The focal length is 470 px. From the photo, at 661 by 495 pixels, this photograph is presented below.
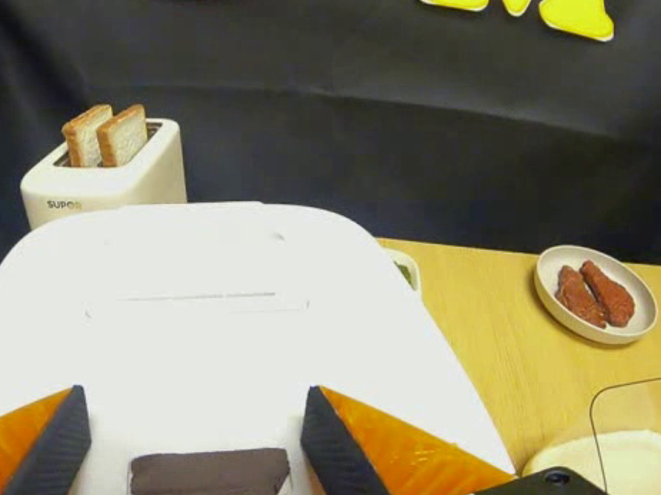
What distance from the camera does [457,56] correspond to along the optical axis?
1.835 ft

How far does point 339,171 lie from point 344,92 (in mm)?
128

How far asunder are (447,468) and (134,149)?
0.413 metres

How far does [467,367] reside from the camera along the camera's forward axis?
410 millimetres

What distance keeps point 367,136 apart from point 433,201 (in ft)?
0.498

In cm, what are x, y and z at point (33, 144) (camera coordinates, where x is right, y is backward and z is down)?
(-44.6, -57.2, -17.8)

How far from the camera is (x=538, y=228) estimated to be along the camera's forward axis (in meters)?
0.691

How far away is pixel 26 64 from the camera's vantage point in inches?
19.76

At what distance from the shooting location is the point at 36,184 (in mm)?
317

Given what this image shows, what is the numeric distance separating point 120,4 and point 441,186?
535 mm

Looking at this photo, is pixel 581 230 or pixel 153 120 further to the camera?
pixel 581 230

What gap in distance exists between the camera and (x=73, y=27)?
0.476 metres

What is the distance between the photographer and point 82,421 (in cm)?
13.1

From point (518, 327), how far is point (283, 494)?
1.318 feet

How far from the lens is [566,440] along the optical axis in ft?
1.080

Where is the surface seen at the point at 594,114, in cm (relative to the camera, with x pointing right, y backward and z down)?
(41.6, -58.3, -21.0)

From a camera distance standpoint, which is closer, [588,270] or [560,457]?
[560,457]

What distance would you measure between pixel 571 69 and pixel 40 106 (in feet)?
2.606

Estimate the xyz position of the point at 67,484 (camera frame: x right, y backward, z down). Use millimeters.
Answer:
(-72, -103, 84)

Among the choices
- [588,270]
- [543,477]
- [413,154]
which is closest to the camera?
[543,477]

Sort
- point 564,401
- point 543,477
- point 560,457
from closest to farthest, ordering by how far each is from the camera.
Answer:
point 543,477 < point 560,457 < point 564,401

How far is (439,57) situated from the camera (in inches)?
22.06
